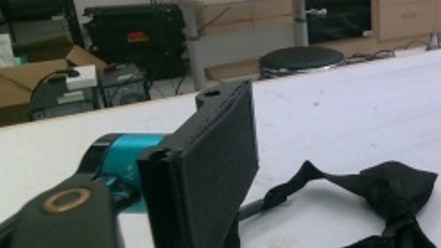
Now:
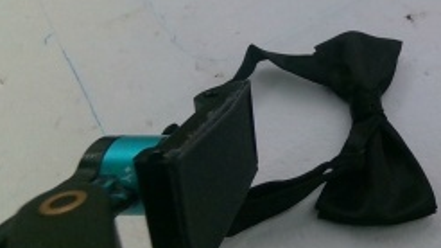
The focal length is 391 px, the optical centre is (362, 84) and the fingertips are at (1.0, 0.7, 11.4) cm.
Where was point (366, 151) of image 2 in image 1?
[395, 243]
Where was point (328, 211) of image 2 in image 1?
out of view
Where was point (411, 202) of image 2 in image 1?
out of view
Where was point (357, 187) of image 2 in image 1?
out of view
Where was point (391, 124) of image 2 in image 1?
[421, 229]
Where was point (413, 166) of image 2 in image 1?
out of view
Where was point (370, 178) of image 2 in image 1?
out of view
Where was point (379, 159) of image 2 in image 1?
out of view
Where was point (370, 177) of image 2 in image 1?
out of view
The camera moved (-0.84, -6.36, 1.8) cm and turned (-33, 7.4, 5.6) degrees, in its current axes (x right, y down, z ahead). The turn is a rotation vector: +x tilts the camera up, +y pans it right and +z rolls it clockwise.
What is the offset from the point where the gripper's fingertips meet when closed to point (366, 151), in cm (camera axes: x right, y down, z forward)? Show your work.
Same point in image 1: (395, 243)
Lens distortion: small
Without the rotation = (395, 243) rotated by (33, -7.4, -5.6) degrees = (346, 8)
Shift in y = 8 - 151 = -143 px
Pixels from centre = 8 - 84 = -76 px
Depth = (focal length * move down - pixels from centre * move ahead) / shift = (391 * (-6.36) - (-76) * 1.8) / (-143) = (-2486.76 - (-136.8)) / (-143) = -2349.96 / (-143) = 16.4 cm
Right of the camera = (x - centre x) * depth / focal length = (366 - 362) * 16.4 / 391 = 0.2 cm
Down from the camera = (y - centre y) * depth / focal length = (151 - 84) * 16.4 / 391 = 2.8 cm
Offset = (right, down, depth) - fingertips = (0.2, 2.8, 16.4) - (1.0, 0.7, 11.4) = (-0.8, 2.1, 5.0) cm
If I closed now, would that point be between the fingertips? no
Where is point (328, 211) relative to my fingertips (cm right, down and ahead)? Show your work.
Same point in image 1: out of view, so can't triangulate
Depth by eye: about 15.8 cm
Right of the camera = (x - centre x) * depth / focal length = (328 - 362) * 15.8 / 391 = -1.4 cm
Down from the camera = (y - centre y) * depth / focal length = (211 - 84) * 15.8 / 391 = 5.1 cm
Offset = (right, down, depth) - fingertips = (-1.4, 5.1, 15.8) - (1.0, 0.7, 11.4) = (-2.4, 4.4, 4.4) cm
If I closed now, would that point be between the fingertips? no
